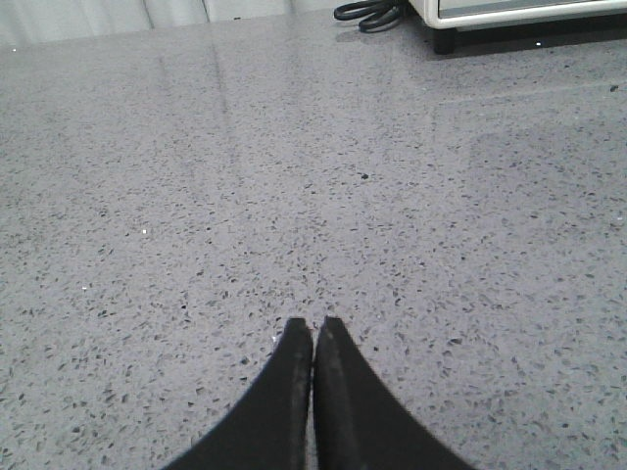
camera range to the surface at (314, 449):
3.8 in
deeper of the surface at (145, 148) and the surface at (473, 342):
the surface at (145, 148)
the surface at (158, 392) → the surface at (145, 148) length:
7.9 in
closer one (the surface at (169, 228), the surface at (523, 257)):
the surface at (523, 257)
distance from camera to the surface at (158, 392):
6.4 in
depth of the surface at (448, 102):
12.8 in
